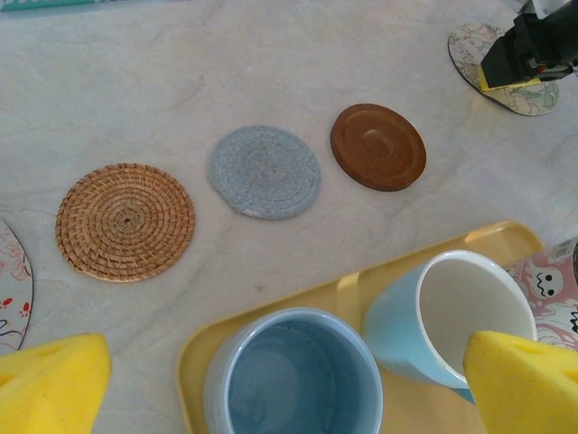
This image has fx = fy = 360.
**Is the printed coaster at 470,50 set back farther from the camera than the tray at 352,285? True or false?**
True

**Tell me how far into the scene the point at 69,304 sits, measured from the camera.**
259 mm

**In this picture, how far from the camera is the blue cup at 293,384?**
263 mm

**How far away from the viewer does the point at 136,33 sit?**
386 mm

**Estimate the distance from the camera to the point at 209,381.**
225 mm

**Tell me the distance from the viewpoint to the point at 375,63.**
456 mm

